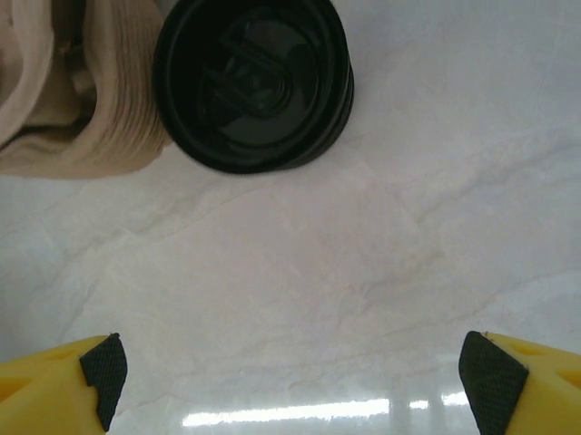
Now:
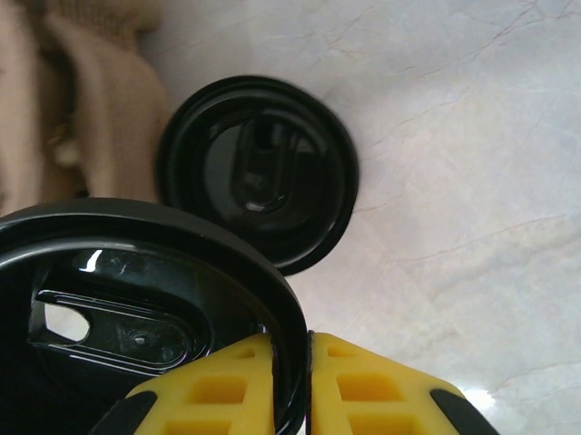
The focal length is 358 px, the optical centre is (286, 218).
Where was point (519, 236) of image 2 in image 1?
[499, 155]
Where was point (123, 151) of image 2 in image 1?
[126, 55]
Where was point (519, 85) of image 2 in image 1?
[492, 14]
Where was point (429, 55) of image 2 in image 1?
out of view
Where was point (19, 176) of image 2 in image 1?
[31, 46]
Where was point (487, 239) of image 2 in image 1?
[468, 160]
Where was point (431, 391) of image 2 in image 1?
on the gripper
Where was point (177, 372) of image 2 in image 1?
on the gripper
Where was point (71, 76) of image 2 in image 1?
out of view
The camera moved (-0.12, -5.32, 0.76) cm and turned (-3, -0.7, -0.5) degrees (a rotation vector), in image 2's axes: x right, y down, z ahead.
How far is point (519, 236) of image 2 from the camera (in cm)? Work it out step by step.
In image 1: (499, 155)
Lens distortion: small
Corrected for the turn = (499, 155) rotated by (3, 0.7, 0.5) degrees = (508, 137)
Shift in y = 137 - 236 = -99 px
Pixels from centre = 137 - 218 = -81 px
Depth = (focal length · move down - pixels from centre · move ahead) / shift = (358 · (-5.32) - (-81) · 0.76) / (-99) = (-1904.56 - (-61.56)) / (-99) = -1843 / (-99) = 18.6 cm
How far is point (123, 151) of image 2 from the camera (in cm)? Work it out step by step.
In image 1: (126, 55)
Lens distortion: small
Corrected for the turn = (126, 55) rotated by (3, 0.7, 0.5) degrees = (129, 31)
Shift in y = 31 - 151 = -120 px
Pixels from centre = 31 - 218 = -187 px
Depth = (focal length · move down - pixels from centre · move ahead) / shift = (358 · (-5.32) - (-187) · 0.76) / (-120) = (-1904.56 - (-142.12)) / (-120) = -1762.44 / (-120) = 14.7 cm
